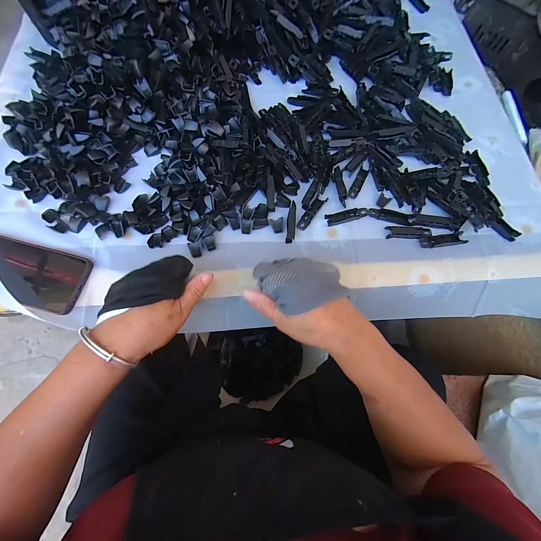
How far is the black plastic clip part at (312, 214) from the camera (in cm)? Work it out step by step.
Edge pixels: (326, 198), (302, 230)
Real span ≈ 5.9 cm
Apparent span = sqrt((326 - 302)^2 + (230 - 198)^2) = 40 px
Focal length ≈ 260 px
Depth = focal length * real span / apparent span = 260 * 5.9 / 40 = 38.4 cm
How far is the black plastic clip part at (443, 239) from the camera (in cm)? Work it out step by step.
Edge pixels: (420, 246), (467, 240)
Real span ≈ 6.6 cm
Apparent span = sqrt((467 - 420)^2 + (246 - 240)^2) = 47 px
Depth = focal length * real span / apparent span = 260 * 6.6 / 47 = 36.5 cm
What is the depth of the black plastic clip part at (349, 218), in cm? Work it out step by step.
Edge pixels: (326, 221), (368, 210)
Real span ≈ 6.3 cm
Apparent span = sqrt((368 - 326)^2 + (221 - 210)^2) = 43 px
Depth = focal length * real span / apparent span = 260 * 6.3 / 43 = 38.1 cm
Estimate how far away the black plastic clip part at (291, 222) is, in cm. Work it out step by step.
Edge pixels: (292, 200), (290, 243)
Real span ≈ 6.2 cm
Apparent span = sqrt((292 - 290)^2 + (243 - 200)^2) = 43 px
Depth = focal length * real span / apparent span = 260 * 6.2 / 43 = 37.5 cm
